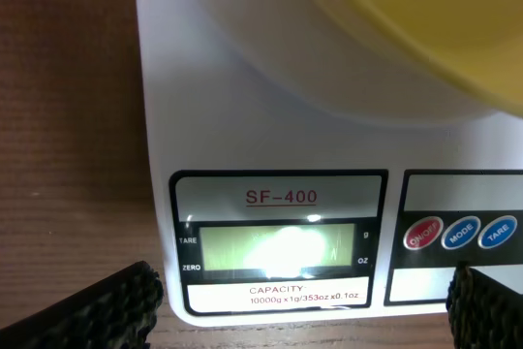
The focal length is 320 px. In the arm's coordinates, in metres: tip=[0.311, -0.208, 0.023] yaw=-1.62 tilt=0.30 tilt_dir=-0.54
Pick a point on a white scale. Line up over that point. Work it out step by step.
White scale: pixel (327, 209)
Going straight down, the gripper lands at: (299, 264)
Offset right in the image: about 0.009 m
Offset up in the image: about 0.020 m
Image right, in the arm's axes = (cos(yaw), sin(yaw)) = (cos(-1.62), sin(-1.62)) = (-0.049, -0.999)
Image up, in the arm's axes = (-sin(yaw), cos(yaw)) = (0.999, -0.049)
Move = offset right * image right + offset up * image up = 0.009 * (-0.049, -0.999) + 0.020 * (0.999, -0.049) = (0.020, -0.010) m
Goal = tip + move = (0.311, -0.208) + (0.020, -0.010) = (0.331, -0.218) m
Length of the move = sqrt(0.020^2 + (-0.010)^2) = 0.022 m
Already lined up (within 0.02 m)? 0.022 >= 0.02, so no
